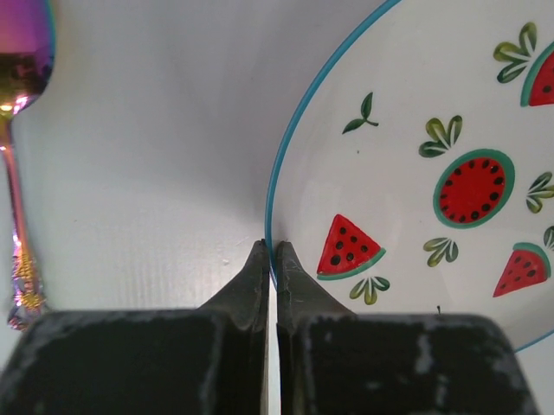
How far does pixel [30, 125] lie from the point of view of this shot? 4.9 in
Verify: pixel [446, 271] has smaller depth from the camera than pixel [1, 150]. no
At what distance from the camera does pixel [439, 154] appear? 6.0 in
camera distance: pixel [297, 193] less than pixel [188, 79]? no
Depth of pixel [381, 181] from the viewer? 6.1 in
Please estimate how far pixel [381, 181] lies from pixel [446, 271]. 2.8 in
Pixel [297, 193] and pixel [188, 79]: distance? 2.5 in
